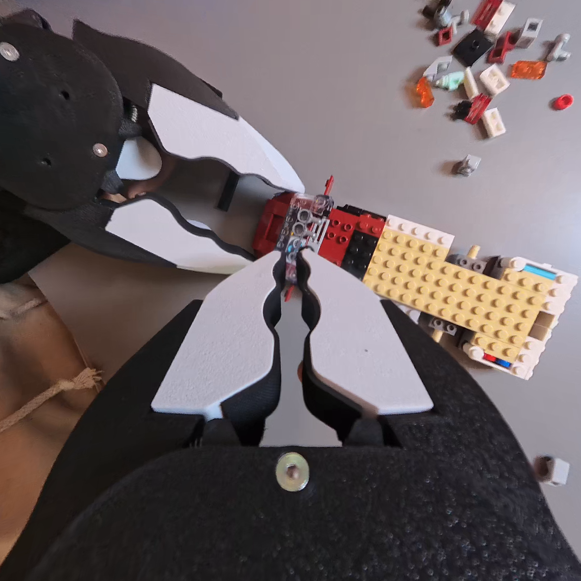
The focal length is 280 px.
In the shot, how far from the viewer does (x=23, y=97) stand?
0.375ft

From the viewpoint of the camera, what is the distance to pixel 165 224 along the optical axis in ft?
0.507

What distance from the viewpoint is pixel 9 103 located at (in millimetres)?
114

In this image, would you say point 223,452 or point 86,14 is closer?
point 223,452

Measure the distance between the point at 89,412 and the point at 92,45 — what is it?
14.7 centimetres

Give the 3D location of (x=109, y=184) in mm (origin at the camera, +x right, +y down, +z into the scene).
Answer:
(-90, -54, 139)

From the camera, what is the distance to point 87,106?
121mm

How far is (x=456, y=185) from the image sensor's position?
0.589 feet

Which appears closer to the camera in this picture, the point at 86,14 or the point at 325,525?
the point at 325,525

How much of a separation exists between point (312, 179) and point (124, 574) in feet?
0.660

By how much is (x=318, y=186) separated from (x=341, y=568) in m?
0.194

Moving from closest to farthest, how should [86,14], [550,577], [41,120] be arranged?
[550,577] → [41,120] → [86,14]

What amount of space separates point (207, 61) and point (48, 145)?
145 millimetres

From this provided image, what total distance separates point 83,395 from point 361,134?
0.306 meters

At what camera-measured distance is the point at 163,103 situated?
0.129 m

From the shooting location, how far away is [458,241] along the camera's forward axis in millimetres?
183

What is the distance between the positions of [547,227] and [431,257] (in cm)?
7.7

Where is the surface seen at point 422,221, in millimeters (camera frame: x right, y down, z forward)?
(89, -48, 186)

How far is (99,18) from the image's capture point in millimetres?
221

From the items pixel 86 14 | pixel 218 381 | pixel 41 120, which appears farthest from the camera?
pixel 86 14

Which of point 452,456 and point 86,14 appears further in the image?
point 86,14

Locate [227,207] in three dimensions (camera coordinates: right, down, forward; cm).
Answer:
(-4.7, -6.6, 21.4)

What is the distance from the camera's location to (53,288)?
0.259m
